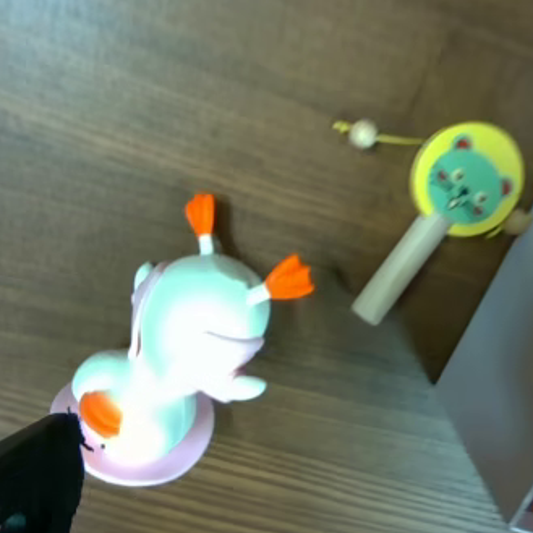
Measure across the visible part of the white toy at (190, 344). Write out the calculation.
Physical size ≈ 10.1 cm
Opposite edges: (95, 475), (246, 268)
Size in the image = √((246 - 95)² + (475 - 268)²) = 256 px
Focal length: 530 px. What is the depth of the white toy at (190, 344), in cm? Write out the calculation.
Distance from the camera = focal length × physical size / size in the image = 530 × 10.1 / 256 = 20.9 cm
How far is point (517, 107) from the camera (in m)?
0.233
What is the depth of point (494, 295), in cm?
25.3
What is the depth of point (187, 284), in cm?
20.0
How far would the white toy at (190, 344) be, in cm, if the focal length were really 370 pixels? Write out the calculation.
Distance from the camera = focal length × physical size / size in the image = 370 × 10.1 / 256 = 14.6 cm
